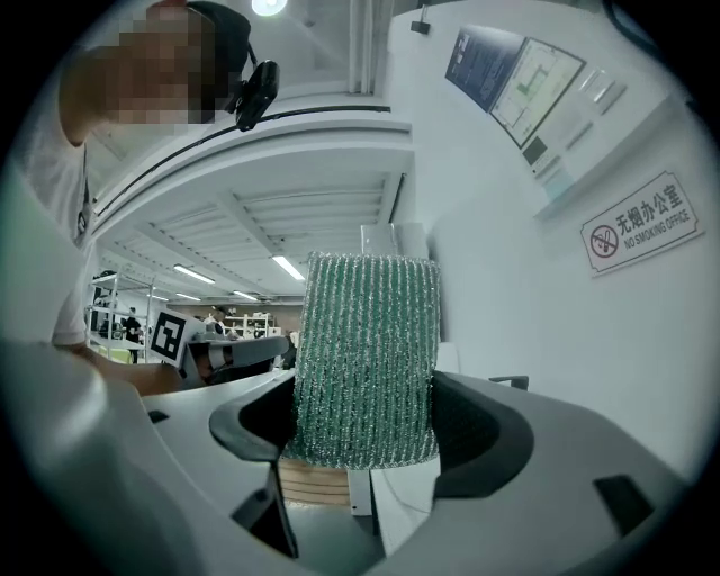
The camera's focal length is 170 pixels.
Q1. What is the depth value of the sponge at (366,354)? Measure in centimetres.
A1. approx. 10.1 cm

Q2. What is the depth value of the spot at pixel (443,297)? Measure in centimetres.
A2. approx. 85.5 cm

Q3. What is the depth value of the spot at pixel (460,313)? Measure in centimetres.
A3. approx. 70.2 cm

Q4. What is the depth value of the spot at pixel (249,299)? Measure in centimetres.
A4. approx. 490.1 cm

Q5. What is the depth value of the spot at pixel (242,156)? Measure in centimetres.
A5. approx. 102.3 cm

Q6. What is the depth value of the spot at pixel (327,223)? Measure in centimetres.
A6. approx. 231.3 cm

